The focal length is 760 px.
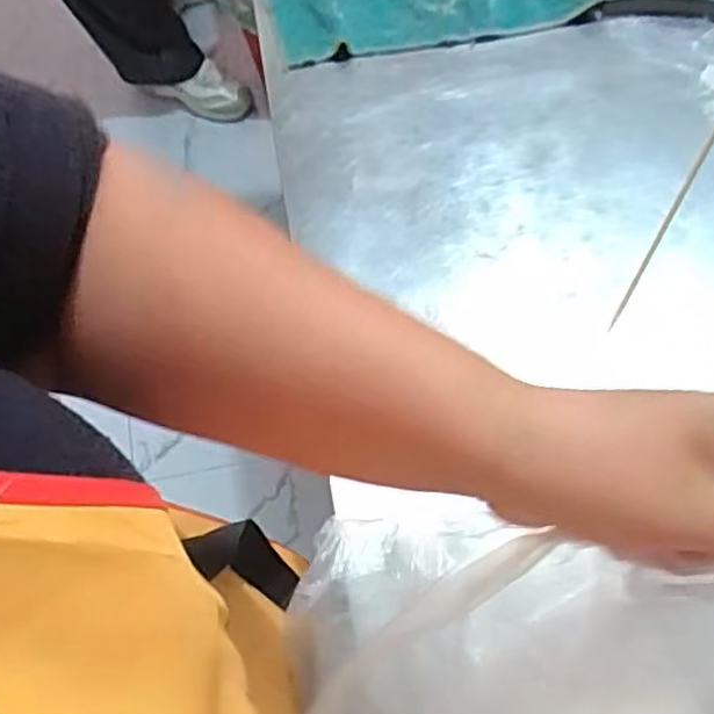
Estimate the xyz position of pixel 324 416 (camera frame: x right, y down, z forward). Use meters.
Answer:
(-0.010, 0.022, 0.258)

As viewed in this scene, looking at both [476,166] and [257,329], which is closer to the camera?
[257,329]

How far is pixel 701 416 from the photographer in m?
0.230

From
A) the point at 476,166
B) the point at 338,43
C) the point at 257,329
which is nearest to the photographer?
the point at 257,329

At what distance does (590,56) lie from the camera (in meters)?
0.677

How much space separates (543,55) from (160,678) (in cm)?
62.4

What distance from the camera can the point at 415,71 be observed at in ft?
2.266

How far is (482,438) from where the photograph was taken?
0.777 ft

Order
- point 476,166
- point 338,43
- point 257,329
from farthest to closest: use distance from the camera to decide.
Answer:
point 338,43 > point 476,166 > point 257,329

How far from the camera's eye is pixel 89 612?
7.47 inches

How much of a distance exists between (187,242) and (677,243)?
43.6cm

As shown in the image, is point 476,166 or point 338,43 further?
point 338,43

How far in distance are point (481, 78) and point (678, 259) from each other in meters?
0.228

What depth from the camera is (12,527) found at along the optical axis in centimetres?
18.3

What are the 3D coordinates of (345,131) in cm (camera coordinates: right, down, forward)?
(-0.5, -16.9, 66.6)

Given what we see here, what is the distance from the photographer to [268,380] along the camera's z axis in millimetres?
262

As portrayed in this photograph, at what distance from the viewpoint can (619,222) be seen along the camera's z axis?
1.958ft

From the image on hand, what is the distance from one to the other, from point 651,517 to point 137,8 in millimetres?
1605

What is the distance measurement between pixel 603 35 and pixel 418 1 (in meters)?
0.159

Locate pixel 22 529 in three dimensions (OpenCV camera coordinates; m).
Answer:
(-0.079, 0.043, 0.186)

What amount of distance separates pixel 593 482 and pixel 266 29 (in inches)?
24.01

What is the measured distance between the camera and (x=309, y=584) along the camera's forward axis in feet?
1.506
